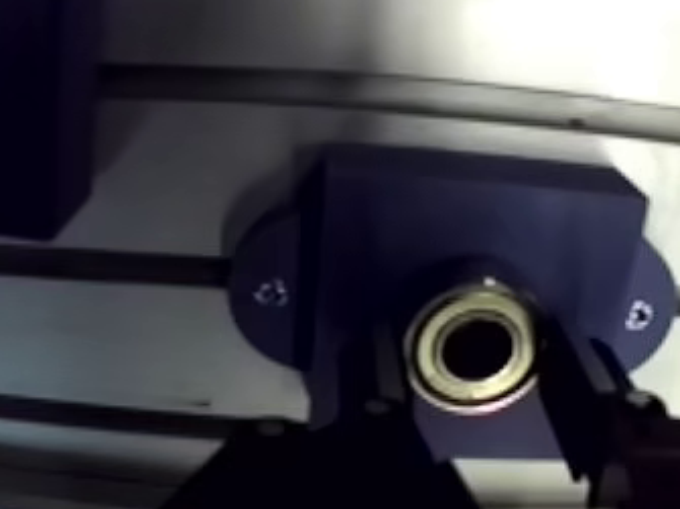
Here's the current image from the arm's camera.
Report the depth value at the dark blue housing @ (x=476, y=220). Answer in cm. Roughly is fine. 17
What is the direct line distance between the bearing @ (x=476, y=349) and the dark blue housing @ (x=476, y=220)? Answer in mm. 30
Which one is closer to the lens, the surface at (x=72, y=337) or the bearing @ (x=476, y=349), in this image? bearing @ (x=476, y=349)
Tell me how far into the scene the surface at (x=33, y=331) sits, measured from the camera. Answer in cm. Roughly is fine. 21
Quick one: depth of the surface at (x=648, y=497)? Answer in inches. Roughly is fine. 4
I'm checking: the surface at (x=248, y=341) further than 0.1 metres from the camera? yes
